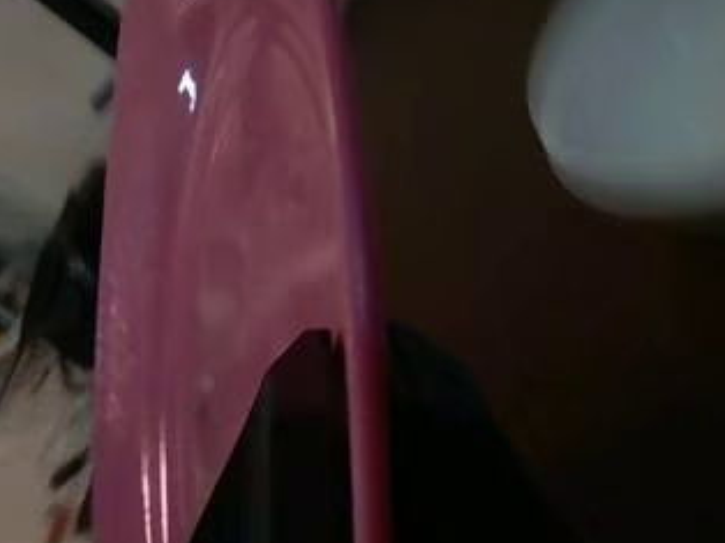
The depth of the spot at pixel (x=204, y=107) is 7.0 in.
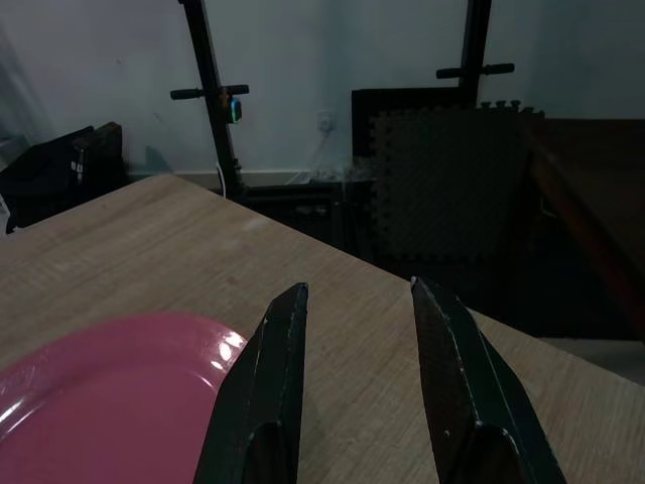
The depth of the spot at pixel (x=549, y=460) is 2.4 in.
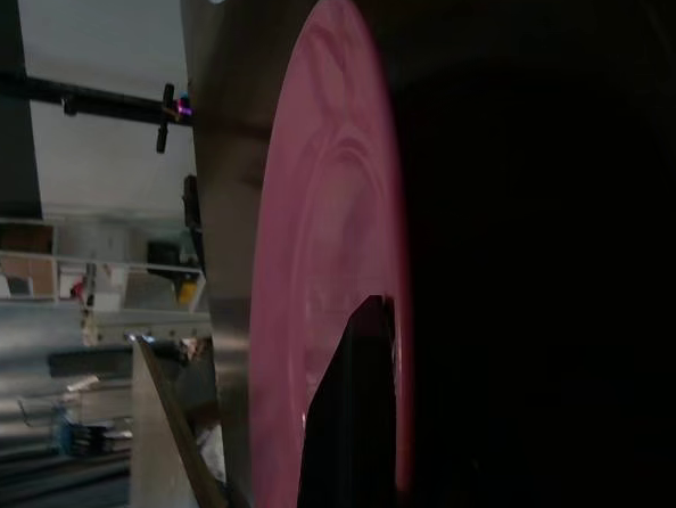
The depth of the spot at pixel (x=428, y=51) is 5.4 in.
